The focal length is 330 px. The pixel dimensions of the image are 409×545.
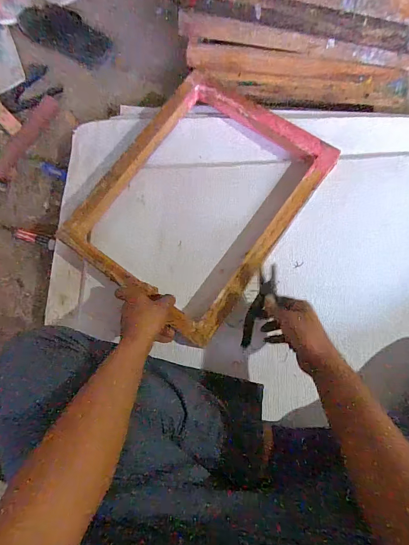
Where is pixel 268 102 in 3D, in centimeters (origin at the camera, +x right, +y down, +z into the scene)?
(14.3, -38.0, 72.7)

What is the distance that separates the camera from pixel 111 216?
0.656 meters

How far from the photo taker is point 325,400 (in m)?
0.460

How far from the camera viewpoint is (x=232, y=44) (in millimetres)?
644

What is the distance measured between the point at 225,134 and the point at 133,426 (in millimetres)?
571

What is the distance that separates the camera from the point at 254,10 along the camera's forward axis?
591mm

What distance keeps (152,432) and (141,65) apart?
2.753 feet

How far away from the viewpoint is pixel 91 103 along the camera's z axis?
2.602 ft

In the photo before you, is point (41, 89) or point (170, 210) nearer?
point (170, 210)

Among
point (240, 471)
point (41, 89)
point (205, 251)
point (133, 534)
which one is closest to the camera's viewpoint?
point (133, 534)

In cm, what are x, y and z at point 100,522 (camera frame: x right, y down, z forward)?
(-10.7, 25.8, 34.2)

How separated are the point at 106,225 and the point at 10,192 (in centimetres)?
28.2

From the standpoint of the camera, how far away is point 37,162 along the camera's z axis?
0.754 metres

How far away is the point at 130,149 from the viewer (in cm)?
66.5

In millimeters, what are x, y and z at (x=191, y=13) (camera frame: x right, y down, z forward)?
(-24, -489, 609)

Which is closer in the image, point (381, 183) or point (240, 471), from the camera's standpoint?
point (240, 471)

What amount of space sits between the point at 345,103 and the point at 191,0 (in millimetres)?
379

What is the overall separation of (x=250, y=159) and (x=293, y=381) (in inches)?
17.59

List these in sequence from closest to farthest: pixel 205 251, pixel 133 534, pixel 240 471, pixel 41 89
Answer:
pixel 133 534
pixel 240 471
pixel 205 251
pixel 41 89

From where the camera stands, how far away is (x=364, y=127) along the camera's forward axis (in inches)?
28.74

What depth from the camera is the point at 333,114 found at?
73.9cm

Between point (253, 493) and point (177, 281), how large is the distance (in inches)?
14.33
